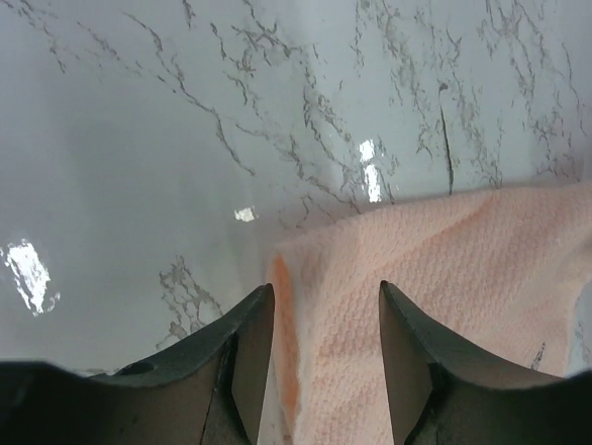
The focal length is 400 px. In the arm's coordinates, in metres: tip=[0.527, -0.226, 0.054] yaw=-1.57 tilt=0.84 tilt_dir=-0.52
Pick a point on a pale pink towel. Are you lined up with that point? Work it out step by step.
Pale pink towel: at (497, 263)
Where the gripper would land if it went straight down: (304, 282)
Offset right in the picture ≈ 0.121 m
Offset up in the picture ≈ -0.005 m, after correcting for the viewing angle (in raw pixels, the point is above the landing spot)
Picture right, in the arm's axes = (cos(yaw), sin(yaw)) = (cos(-1.57), sin(-1.57)) = (0.001, -1.000)
Picture up, in the arm's axes = (-sin(yaw), cos(yaw)) = (1.000, 0.001)
Move = offset right × picture right + offset up × picture up = 0.121 × (0.001, -1.000) + (-0.005) × (1.000, 0.001) = (-0.005, -0.121) m
Target = tip + move = (0.527, -0.226) + (-0.005, -0.121) = (0.522, -0.347) m
Length of the move = √((-0.005)² + (-0.121)²) = 0.121 m
Lined up (within 0.02 m)? 0.121 ≥ 0.02, so no
